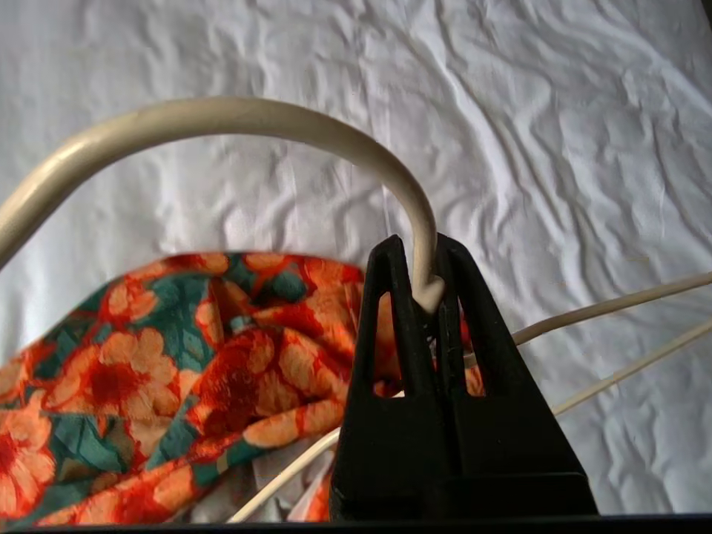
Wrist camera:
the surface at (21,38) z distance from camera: 21.4 inches
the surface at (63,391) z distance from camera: 15.7 inches
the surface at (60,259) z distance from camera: 19.0 inches
